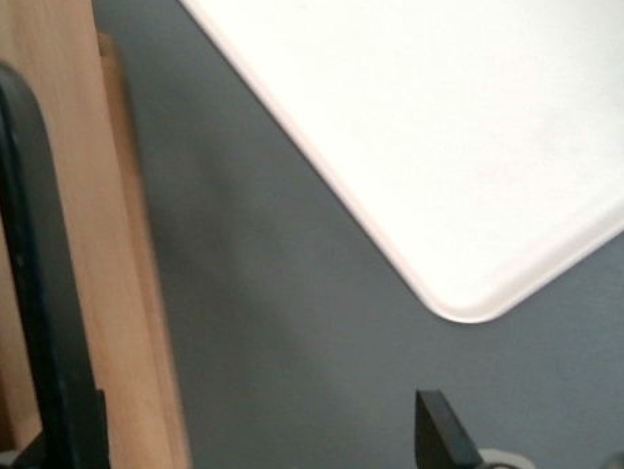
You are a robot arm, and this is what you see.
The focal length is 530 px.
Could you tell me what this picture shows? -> It is a slightly blurry close view of a white, tray-like object with a rounded corner on a dark grey surface, with light wood and a black part along the left and another dark part poking in at the bottom.
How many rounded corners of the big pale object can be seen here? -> Just one rounded corner is in view.
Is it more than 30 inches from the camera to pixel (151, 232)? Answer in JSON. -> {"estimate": false}
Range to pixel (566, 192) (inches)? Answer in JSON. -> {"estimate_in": 13.9}
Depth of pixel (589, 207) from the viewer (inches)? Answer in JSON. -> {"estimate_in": 13.9}
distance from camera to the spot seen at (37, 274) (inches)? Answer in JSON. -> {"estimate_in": 4.1}
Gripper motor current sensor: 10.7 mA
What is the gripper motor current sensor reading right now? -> 10.7 mA
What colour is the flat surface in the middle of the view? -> It is dark grey.
